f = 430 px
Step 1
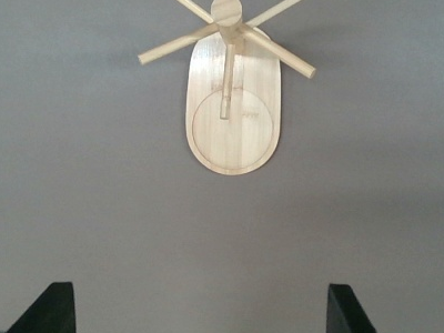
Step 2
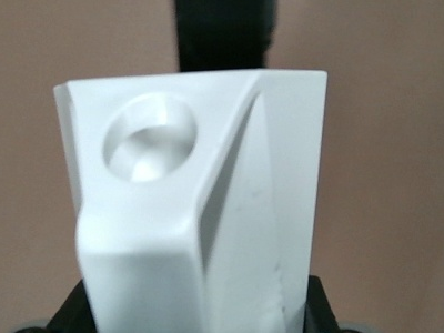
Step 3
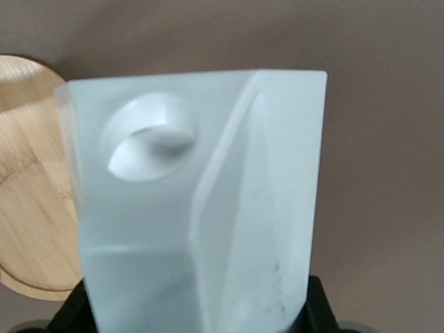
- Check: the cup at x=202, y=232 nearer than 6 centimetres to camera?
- Nope.
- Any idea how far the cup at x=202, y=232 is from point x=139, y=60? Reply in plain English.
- roughly 28.1 centimetres
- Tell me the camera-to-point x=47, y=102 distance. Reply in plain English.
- I'd estimate 34.8 centimetres.
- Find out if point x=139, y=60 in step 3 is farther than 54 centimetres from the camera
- Nope.
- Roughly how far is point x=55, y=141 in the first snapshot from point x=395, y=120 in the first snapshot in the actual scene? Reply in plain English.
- It comes to 51.2 centimetres.
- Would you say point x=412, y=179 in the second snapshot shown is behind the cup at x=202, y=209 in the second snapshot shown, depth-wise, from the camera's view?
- Yep.
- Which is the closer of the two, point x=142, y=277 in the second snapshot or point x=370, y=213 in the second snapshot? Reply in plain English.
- The nearer one is point x=142, y=277 in the second snapshot.
